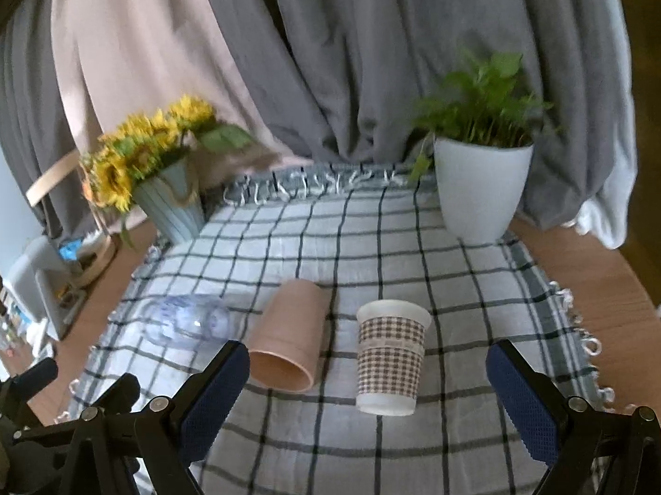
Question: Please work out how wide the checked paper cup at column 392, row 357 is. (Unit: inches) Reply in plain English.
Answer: The span of the checked paper cup at column 392, row 357 from edge to edge is 2.3 inches.

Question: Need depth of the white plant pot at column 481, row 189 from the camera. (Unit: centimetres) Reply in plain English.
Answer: From where the picture was taken, the white plant pot at column 481, row 189 is about 34.4 centimetres away.

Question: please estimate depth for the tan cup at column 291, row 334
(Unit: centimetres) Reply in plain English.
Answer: The camera sees the tan cup at column 291, row 334 at a depth of 24.8 centimetres.

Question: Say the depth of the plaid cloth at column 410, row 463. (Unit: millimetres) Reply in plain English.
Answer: From where the picture was taken, the plaid cloth at column 410, row 463 is about 204 millimetres away.

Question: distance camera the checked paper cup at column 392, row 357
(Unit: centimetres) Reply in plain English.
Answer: From where the picture was taken, the checked paper cup at column 392, row 357 is about 23.0 centimetres away.

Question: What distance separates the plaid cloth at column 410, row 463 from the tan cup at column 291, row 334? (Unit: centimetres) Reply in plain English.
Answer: The actual distance between the plaid cloth at column 410, row 463 and the tan cup at column 291, row 334 is close to 16.0 centimetres.

